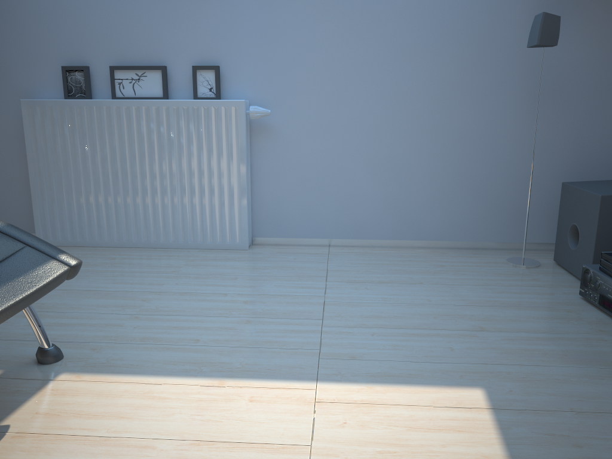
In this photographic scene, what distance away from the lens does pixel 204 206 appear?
2.86m

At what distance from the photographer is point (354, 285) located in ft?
7.61

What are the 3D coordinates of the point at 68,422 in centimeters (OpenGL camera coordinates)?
(-59, -48, -131)

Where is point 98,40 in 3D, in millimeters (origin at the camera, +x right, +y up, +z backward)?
(-1107, 1005, -2824)

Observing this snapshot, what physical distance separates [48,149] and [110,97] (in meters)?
0.43

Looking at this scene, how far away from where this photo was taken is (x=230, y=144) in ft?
9.10

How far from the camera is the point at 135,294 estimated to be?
7.24 ft

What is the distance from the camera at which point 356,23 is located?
8.92ft

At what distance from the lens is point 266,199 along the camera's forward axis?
9.70 feet

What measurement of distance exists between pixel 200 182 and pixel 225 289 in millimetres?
791

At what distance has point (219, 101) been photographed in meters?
2.73

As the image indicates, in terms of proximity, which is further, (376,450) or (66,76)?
(66,76)

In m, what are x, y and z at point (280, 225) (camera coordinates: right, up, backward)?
(-0.14, 0.02, -2.98)

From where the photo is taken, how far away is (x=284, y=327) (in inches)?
74.0

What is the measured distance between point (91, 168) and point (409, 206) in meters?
1.74

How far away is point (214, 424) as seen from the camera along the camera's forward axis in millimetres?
1301

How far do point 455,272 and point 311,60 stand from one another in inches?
51.7

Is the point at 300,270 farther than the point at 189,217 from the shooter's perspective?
No

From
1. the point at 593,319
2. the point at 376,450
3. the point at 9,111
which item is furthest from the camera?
the point at 9,111

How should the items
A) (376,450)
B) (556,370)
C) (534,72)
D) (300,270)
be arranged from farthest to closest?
(534,72) → (300,270) → (556,370) → (376,450)

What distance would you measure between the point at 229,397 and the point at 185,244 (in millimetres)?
1599

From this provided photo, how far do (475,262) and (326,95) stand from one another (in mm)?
1159

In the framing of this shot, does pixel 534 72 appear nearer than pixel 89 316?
No
